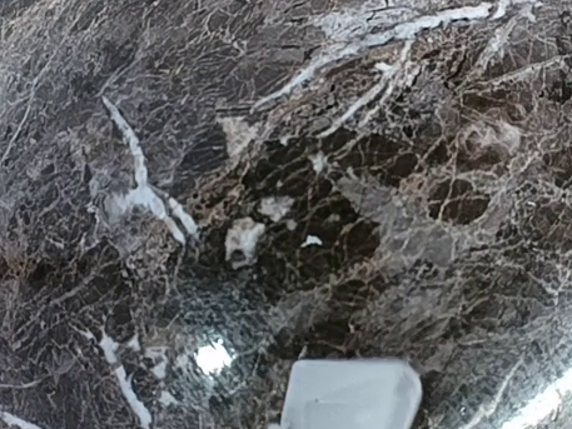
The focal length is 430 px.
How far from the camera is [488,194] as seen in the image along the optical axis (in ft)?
0.411

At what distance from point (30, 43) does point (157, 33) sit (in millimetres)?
75

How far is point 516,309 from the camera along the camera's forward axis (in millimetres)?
119

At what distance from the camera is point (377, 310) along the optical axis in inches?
5.05

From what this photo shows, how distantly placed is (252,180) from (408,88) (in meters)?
0.060

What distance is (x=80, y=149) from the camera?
158mm

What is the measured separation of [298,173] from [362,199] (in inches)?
0.87

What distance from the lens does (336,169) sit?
0.136m

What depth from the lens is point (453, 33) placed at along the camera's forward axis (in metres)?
0.133

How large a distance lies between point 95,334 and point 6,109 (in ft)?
0.380

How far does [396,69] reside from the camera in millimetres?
136

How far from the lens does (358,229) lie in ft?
0.434

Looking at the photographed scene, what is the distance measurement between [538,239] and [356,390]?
0.248ft

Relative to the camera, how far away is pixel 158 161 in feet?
0.490

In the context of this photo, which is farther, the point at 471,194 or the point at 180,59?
the point at 180,59

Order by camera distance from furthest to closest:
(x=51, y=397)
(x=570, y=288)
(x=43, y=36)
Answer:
(x=43, y=36) > (x=51, y=397) > (x=570, y=288)

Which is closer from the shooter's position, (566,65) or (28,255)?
(566,65)

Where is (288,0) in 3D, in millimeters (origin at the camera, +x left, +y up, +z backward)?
(-1, 80, -147)

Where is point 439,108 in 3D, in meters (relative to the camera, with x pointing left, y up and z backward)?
(-0.050, 0.035, -0.131)

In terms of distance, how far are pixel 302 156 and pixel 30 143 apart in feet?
0.396

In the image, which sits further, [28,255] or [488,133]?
[28,255]

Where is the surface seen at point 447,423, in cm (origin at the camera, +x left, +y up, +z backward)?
(-5.2, -6.6, -11.9)

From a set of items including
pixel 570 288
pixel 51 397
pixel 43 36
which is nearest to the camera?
pixel 570 288
